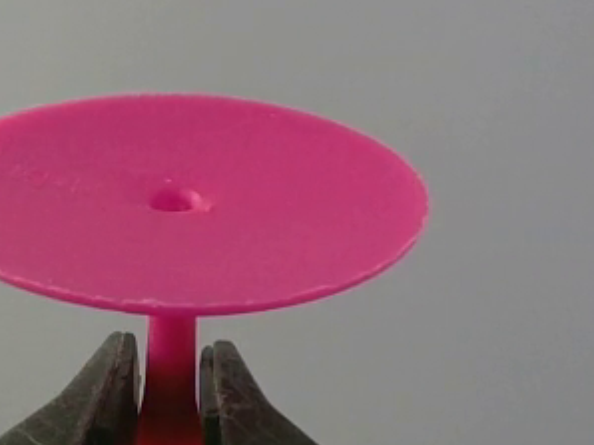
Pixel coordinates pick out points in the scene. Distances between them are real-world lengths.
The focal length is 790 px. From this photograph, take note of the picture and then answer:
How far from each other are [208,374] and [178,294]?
0.103ft

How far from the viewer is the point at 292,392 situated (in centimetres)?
55.8

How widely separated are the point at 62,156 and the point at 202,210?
2.5cm

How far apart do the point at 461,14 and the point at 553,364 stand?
235mm

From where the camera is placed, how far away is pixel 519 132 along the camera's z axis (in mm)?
482

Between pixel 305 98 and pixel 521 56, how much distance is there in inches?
4.92

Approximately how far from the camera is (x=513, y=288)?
51.7cm

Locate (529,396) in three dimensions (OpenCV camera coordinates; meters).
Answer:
(0.155, 0.117, 0.542)

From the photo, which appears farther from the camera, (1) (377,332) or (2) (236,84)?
(1) (377,332)

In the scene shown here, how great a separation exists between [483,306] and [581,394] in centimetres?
9.2

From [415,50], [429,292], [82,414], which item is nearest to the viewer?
[82,414]

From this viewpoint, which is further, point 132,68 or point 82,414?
point 132,68

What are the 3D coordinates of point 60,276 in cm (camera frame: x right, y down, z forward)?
(-2.9, 0.7, 9.4)

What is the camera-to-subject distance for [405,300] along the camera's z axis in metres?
0.530

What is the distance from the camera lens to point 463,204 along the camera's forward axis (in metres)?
0.499

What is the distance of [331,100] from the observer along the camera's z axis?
48.6 cm

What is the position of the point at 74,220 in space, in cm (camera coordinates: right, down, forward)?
(-3.0, 0.0, 10.3)

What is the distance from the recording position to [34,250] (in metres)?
0.097

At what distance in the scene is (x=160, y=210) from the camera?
0.112m

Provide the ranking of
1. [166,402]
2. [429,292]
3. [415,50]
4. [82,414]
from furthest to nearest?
[429,292]
[415,50]
[166,402]
[82,414]

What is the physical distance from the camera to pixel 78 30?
1.568 ft

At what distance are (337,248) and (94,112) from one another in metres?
0.052

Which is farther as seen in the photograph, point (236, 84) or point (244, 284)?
point (236, 84)
